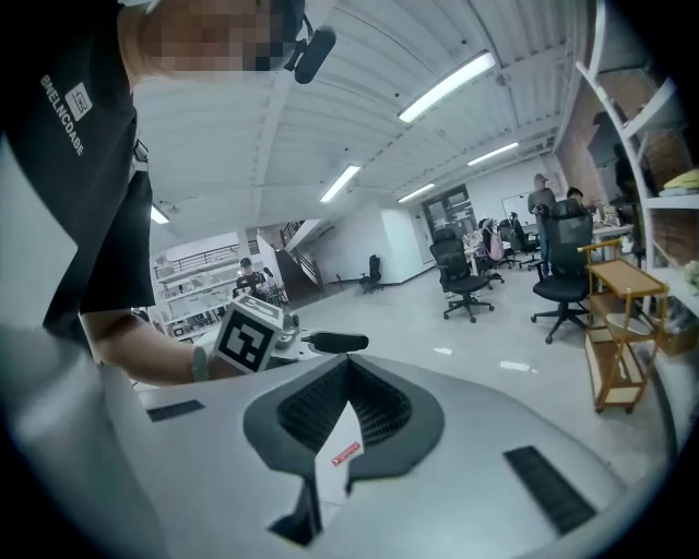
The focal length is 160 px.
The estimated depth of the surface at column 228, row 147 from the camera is 143 centimeters.
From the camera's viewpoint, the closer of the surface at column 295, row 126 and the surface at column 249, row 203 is the surface at column 295, row 126.
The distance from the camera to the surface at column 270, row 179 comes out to 245 centimeters.
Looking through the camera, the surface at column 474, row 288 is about 164 centimeters away.
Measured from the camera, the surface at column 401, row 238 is 492 centimeters away.
